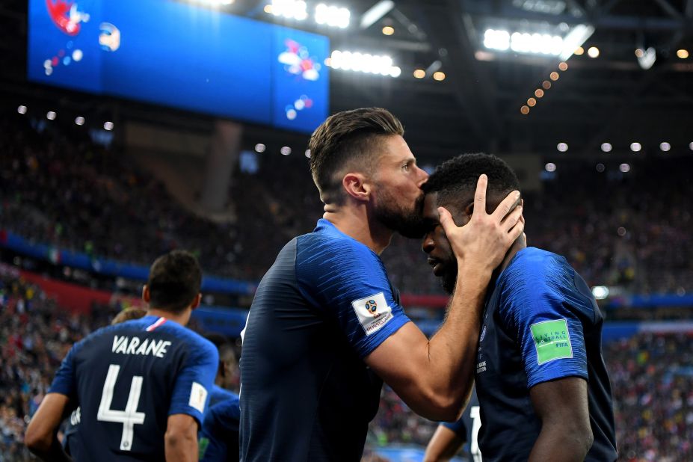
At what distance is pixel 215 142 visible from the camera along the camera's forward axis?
28.9 meters

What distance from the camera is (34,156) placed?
2500 cm

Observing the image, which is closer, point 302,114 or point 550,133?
point 302,114

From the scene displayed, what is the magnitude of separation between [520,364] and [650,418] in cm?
2298

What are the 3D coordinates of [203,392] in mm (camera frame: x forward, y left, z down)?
(3584, 688, 776)

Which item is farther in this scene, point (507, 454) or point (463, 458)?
point (463, 458)

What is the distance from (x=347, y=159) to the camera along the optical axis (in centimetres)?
261

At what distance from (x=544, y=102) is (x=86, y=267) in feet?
72.6

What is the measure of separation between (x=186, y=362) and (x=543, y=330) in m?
2.18

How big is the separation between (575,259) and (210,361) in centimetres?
3270

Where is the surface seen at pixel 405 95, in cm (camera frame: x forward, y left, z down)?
(3506, -278, -639)

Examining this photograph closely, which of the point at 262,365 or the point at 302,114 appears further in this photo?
the point at 302,114

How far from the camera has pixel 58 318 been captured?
1908 centimetres

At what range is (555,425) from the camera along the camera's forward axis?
1843 millimetres

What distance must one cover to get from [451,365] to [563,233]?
35.3 m

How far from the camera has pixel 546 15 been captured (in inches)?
894

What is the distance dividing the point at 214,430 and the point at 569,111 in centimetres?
3624

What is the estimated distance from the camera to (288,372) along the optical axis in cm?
231

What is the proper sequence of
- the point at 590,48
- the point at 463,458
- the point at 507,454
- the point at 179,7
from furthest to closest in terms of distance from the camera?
the point at 590,48, the point at 179,7, the point at 463,458, the point at 507,454

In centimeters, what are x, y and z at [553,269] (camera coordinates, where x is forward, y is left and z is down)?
(202, -56, 10)

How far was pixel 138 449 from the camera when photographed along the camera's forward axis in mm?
3510

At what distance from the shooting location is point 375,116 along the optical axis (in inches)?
104

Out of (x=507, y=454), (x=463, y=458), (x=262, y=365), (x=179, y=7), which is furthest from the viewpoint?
(x=179, y=7)
